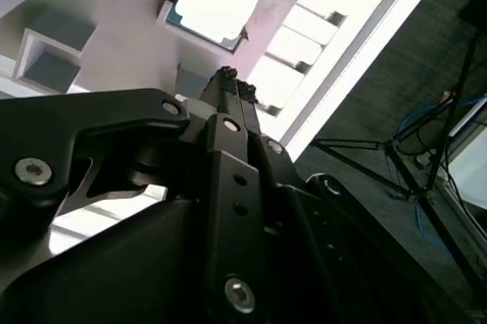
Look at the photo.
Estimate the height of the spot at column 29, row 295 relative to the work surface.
Relative to the work surface, the height of the spot at column 29, row 295 is 22.6 centimeters.
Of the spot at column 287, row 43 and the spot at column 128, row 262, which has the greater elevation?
The one that's higher is the spot at column 128, row 262.
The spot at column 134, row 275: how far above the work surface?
The spot at column 134, row 275 is 21.8 centimeters above the work surface.
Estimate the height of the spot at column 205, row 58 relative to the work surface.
Measured up from the work surface, the spot at column 205, row 58 is at 0.0 centimeters.
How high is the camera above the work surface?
The lens's height over the work surface is 25.9 centimeters.
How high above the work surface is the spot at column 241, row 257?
The spot at column 241, row 257 is 21.4 centimeters above the work surface.
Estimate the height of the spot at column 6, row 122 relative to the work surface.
The spot at column 6, row 122 is 19.1 centimeters above the work surface.
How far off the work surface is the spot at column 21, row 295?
Measured up from the work surface, the spot at column 21, row 295 is at 22.6 centimeters.
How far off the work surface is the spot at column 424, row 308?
The spot at column 424, row 308 is 21.2 centimeters above the work surface.
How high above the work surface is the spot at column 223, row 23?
Relative to the work surface, the height of the spot at column 223, row 23 is 1.9 centimeters.
